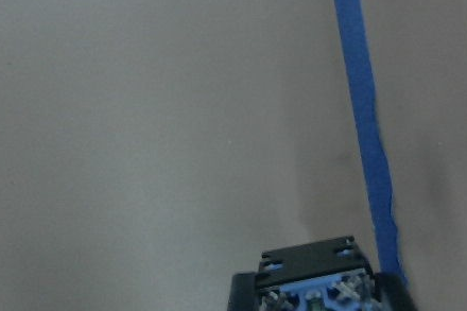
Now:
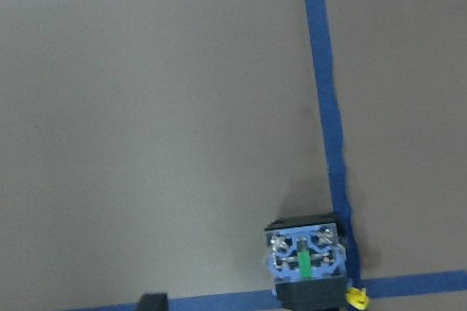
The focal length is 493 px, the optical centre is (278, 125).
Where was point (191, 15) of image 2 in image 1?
[195, 42]
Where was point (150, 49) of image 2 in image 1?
[145, 85]
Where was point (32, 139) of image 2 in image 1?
[4, 199]
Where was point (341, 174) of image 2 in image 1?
[391, 237]
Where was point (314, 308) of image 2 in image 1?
out of view
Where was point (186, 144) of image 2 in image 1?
[194, 203]
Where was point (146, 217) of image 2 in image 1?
[148, 293]
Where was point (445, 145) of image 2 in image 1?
out of view
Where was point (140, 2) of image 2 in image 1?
[132, 28]
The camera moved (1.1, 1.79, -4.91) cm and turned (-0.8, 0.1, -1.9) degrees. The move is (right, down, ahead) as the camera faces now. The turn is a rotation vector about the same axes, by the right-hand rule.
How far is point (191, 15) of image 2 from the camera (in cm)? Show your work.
Match in image 1: (195, 42)
Lens distortion: small
With the camera's turn undone = (195, 42) rotated by (0.8, -0.1, 1.9) degrees = (197, 32)
Shift in y = 32 − 15 = 17 px
Pixels from centre = 32 − 125 = -93 px
Depth = (focal length × move down − pixels from centre × move ahead) ÷ shift = (493 × 1.79 − (-93) × (-4.91)) ÷ 17 = (882.47 − 456.63) ÷ 17 = 425.84 ÷ 17 = 25.0 cm
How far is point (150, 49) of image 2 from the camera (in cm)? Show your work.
Match in image 1: (145, 85)
Lens distortion: small
With the camera's turn undone = (145, 85) rotated by (0.8, -0.1, 1.9) degrees = (145, 74)
Shift in y = 74 − 49 = 25 px
Pixels from centre = 74 − 125 = -51 px
Depth = (focal length × move down − pixels from centre × move ahead) ÷ shift = (493 × 1.79 − (-51) × (-4.91)) ÷ 25 = (882.47 − 250.41) ÷ 25 = 632.06 ÷ 25 = 25.3 cm
